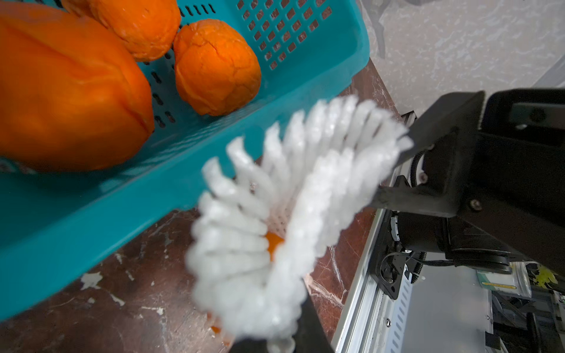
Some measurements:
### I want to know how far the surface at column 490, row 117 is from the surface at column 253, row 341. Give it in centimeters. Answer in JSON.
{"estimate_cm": 15}

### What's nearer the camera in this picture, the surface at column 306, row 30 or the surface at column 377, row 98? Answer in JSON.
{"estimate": "surface at column 306, row 30"}

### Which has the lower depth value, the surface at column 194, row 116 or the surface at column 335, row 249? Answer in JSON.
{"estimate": "surface at column 194, row 116"}

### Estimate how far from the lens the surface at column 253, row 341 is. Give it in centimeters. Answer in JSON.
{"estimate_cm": 6}

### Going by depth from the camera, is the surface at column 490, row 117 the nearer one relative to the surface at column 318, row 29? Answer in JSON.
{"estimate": true}

